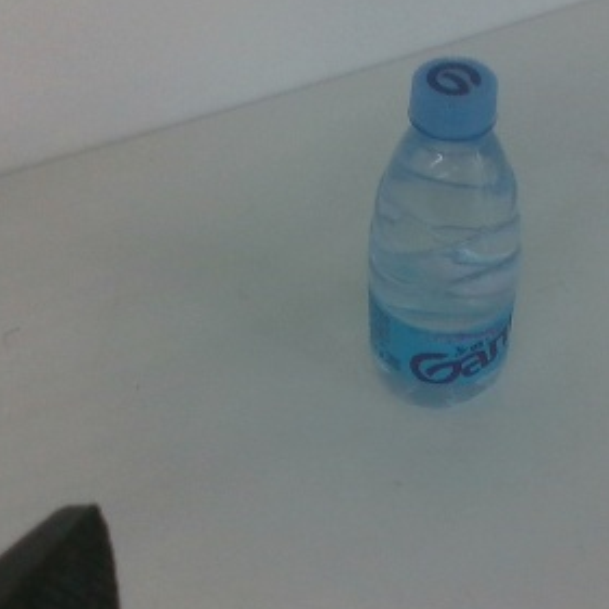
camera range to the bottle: 37.3 centimetres
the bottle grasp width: 6.0 centimetres
